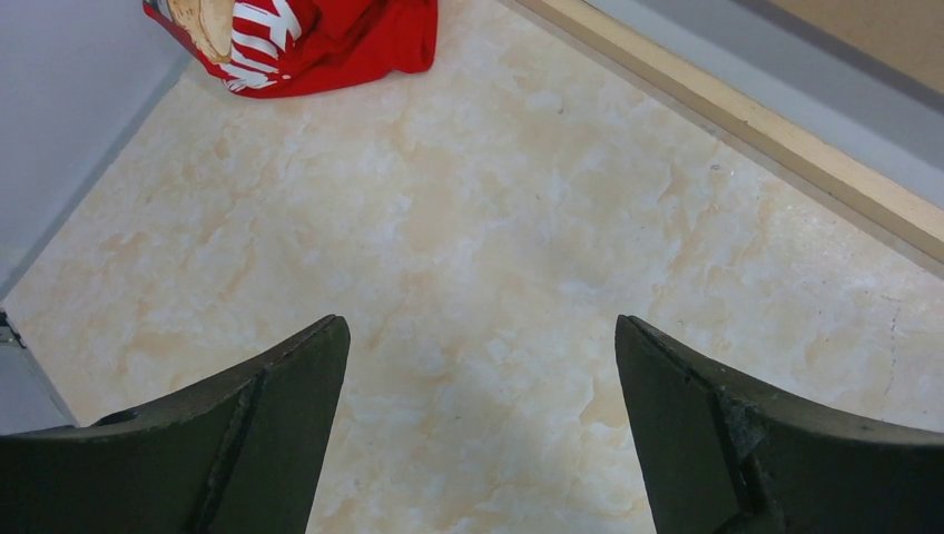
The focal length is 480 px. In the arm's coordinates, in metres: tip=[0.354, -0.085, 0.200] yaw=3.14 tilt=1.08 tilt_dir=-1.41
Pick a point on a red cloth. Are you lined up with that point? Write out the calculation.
Red cloth: pixel (365, 38)
Spot straight below the gripper: (559, 343)
Gap right in the image: about -0.130 m
Gap up in the image: about 0.225 m
Image right, in the arm's axes = (cos(yaw), sin(yaw)) = (cos(3.14), sin(3.14)) = (-1.000, 0.002)
Image up, in the arm's axes = (-sin(yaw), cos(yaw)) = (-0.002, -1.000)
Move = gap right * image right + gap up * image up = -0.130 * (-1.000, 0.002) + 0.225 * (-0.002, -1.000) = (0.130, -0.225) m
New position = tip + move = (0.354, -0.085) + (0.130, -0.225) = (0.484, -0.310) m
Length of the move = sqrt(0.130^2 + (-0.225)^2) = 0.260 m
Lined up (within 0.02 m)? 0.260 >= 0.02, so no
